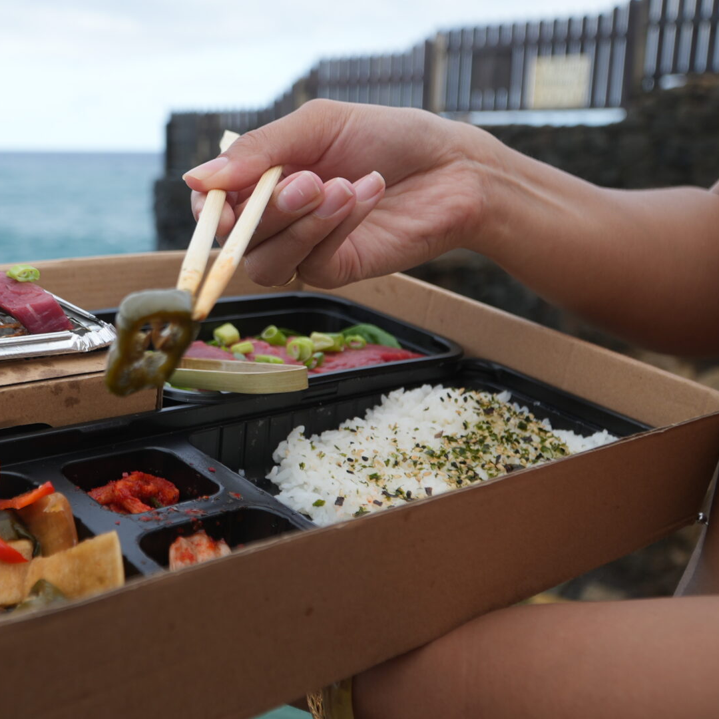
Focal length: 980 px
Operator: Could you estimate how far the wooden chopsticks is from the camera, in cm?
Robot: It's about 33.8 centimeters away.
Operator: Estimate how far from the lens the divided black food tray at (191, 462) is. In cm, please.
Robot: Its depth is about 40.4 centimeters.
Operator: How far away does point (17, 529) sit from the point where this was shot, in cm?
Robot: It's 34.9 centimeters away.
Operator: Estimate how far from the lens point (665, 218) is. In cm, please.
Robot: Close to 48.6 centimeters.
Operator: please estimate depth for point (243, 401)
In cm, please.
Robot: That's 45.2 centimeters.
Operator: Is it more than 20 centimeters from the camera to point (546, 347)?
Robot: Yes
